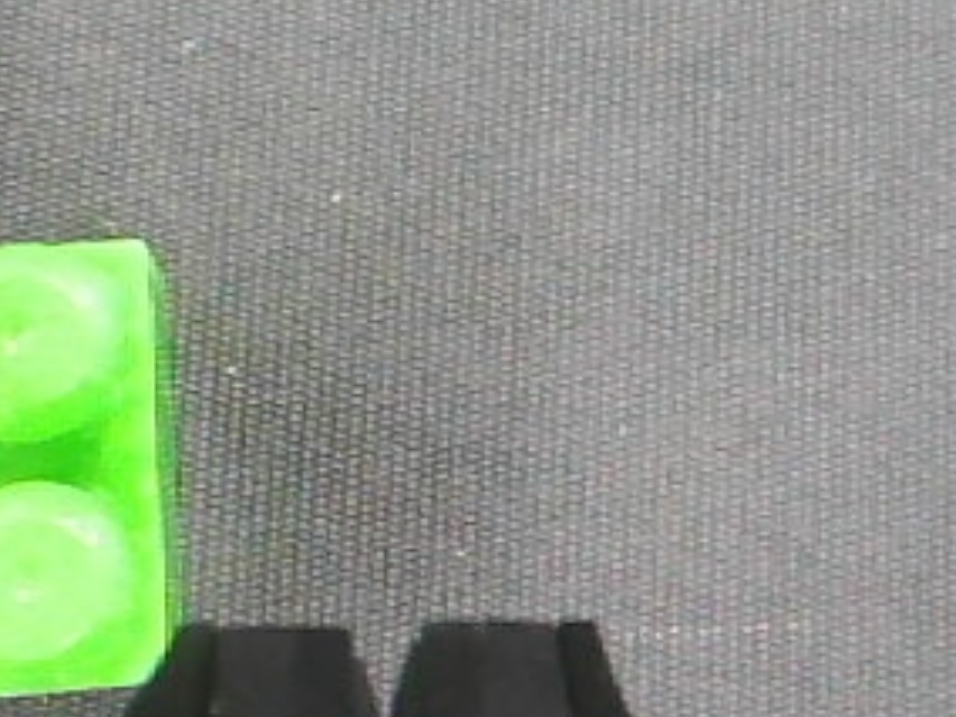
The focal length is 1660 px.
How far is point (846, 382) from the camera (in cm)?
26.3
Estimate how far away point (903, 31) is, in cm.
27.2
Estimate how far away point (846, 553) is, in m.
0.259
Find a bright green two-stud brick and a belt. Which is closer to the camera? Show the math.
Bright green two-stud brick: at (48, 476), depth: about 21.4 cm
Belt: at (934, 35), depth: about 27.2 cm
Compare the depths: 21.4 < 27.2
Closer: bright green two-stud brick
